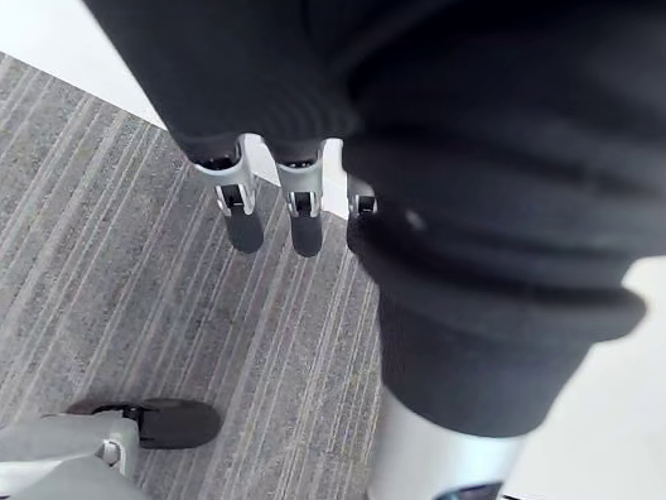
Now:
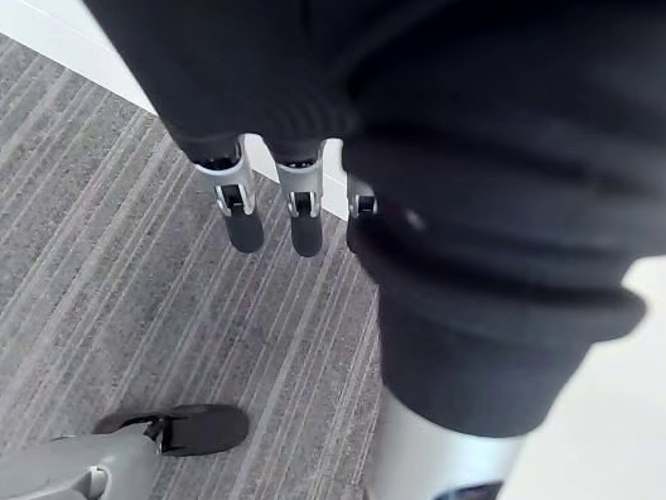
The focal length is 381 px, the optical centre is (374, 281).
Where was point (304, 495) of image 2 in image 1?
[281, 465]
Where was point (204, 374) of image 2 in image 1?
[173, 356]
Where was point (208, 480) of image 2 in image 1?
[184, 457]
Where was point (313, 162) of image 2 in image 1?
on the gripper
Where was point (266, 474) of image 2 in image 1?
[242, 448]
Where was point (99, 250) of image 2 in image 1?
[54, 239]
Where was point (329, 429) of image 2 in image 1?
[302, 402]
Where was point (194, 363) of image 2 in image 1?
[162, 345]
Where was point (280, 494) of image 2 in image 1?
[257, 465]
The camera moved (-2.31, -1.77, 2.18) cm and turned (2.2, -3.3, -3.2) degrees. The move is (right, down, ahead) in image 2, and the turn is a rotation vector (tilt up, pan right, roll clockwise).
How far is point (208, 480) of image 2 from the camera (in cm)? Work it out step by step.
Match in image 1: (184, 457)
Lens distortion: small
With the camera's turn undone = (184, 457) rotated by (-2.2, 3.3, 3.2) degrees = (198, 460)
Parallax in y = 460 - 480 = -20 px
Pixels from centre = 460 - 281 = 179 px
Depth = (focal length * move down - pixels from centre * move ahead) / parallax = (381 * (-1.77) - 179 * 2.18) / (-20) = (-674.37 - 390.22) / (-20) = -1064.59 / (-20) = 53.2 cm
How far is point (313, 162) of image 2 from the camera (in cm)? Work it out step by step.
Match in image 1: it moves with the camera, so can't triangulate
Depth by eye ~ 14.9 cm
